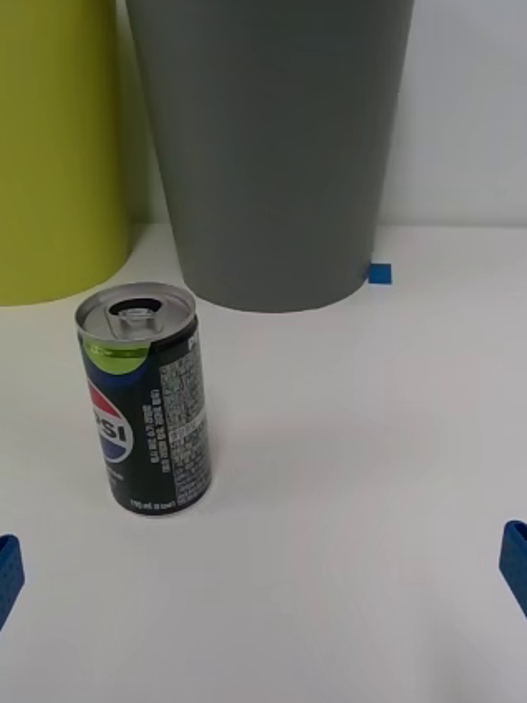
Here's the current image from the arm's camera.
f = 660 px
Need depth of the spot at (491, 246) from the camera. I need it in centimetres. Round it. 57 centimetres
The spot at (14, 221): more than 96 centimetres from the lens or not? No
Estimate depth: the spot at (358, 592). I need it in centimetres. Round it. 27 centimetres
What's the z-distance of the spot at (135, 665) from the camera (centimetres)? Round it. 25 centimetres
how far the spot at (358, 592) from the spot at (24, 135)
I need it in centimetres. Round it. 36 centimetres
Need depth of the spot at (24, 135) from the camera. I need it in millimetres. 434 millimetres
